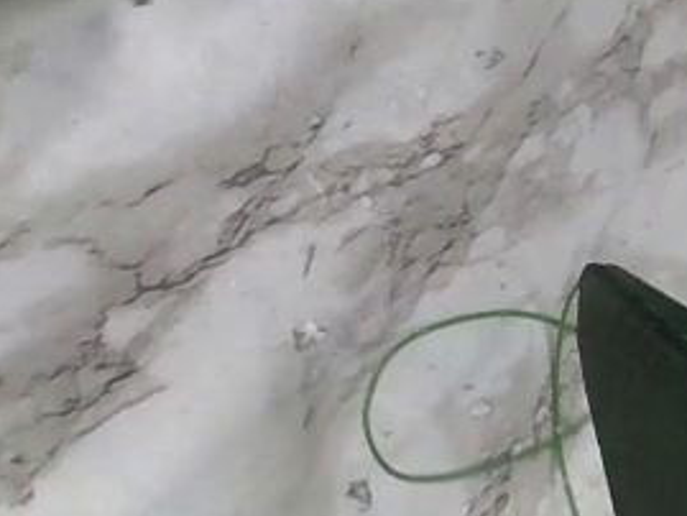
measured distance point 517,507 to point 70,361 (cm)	13.1
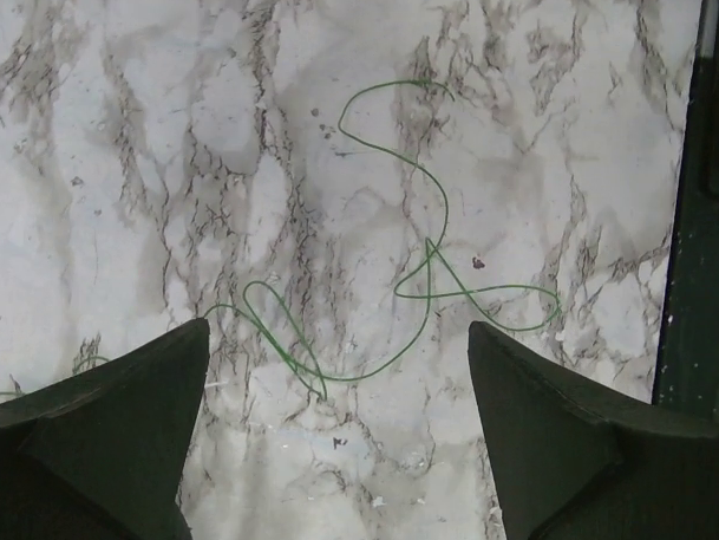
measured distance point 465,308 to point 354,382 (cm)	9.1
